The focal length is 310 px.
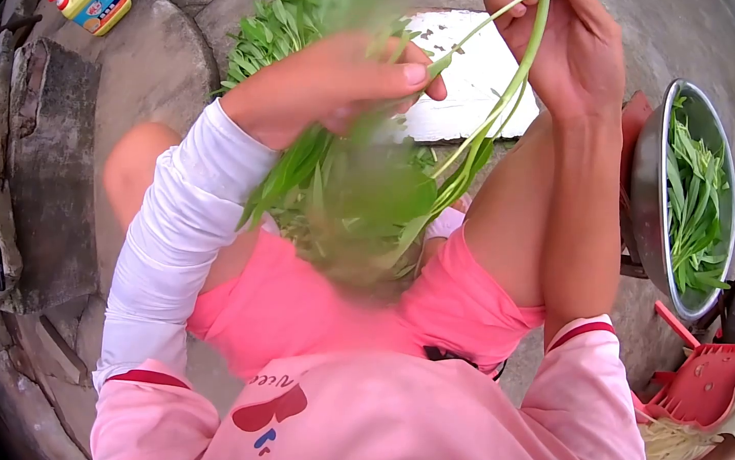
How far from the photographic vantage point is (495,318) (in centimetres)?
33.8

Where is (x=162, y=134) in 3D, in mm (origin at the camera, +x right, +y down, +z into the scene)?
(-196, -89, 242)

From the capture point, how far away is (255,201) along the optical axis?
8.33 inches

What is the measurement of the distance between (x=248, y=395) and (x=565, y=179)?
0.332 metres

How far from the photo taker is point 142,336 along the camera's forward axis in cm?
18.1

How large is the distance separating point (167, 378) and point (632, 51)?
1231 mm

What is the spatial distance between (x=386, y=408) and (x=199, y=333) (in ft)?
0.713

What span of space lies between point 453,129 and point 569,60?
47.4 centimetres

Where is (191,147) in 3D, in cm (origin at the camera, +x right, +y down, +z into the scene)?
(-11.0, -5.0, 16.9)

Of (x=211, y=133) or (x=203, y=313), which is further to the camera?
(x=203, y=313)

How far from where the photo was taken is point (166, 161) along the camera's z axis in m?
0.170

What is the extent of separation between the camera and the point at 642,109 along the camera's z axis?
364 millimetres

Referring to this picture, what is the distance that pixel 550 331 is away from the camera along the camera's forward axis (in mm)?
280

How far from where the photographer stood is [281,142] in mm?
197

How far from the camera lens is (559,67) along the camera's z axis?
0.512 ft

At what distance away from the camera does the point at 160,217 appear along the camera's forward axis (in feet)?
0.587

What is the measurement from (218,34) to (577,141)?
0.754 metres

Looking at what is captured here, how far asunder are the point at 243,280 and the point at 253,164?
0.153 meters

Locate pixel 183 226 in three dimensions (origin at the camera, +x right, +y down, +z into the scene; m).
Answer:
(-0.123, -0.001, 0.185)
